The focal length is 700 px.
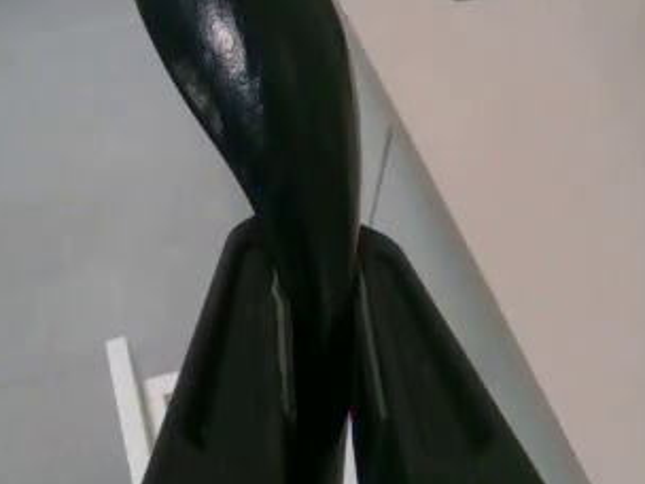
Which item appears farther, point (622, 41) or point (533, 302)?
point (622, 41)

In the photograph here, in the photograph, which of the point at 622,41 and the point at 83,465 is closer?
the point at 622,41

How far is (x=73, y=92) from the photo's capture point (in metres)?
1.427

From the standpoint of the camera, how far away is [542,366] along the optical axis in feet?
1.130

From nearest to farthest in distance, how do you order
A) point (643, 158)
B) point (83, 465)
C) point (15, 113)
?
point (643, 158) < point (83, 465) < point (15, 113)

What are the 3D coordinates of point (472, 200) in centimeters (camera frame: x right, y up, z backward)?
(8.2, 2.3, -39.6)

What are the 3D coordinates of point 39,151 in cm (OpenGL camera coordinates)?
(-56.5, 18.0, -134.6)

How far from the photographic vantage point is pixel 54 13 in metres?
1.539

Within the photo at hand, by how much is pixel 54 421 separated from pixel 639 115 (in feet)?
3.165

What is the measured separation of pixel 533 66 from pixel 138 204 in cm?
96.1

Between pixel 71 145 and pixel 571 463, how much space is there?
1236mm

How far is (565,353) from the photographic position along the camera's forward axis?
1.148 feet

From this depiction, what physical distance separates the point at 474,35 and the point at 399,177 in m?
0.112

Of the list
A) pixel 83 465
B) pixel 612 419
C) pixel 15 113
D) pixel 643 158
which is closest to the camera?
pixel 612 419

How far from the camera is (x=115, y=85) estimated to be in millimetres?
1441

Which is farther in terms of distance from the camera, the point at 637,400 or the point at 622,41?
the point at 622,41

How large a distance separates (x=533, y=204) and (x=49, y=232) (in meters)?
1.060

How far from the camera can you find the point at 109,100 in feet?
4.648

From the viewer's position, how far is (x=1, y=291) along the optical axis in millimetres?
1191

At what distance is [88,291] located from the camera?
119.8 cm

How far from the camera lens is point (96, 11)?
1547 millimetres

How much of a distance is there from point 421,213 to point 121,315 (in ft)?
2.850

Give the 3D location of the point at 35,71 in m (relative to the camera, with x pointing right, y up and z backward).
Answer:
(-0.618, 0.367, -1.452)
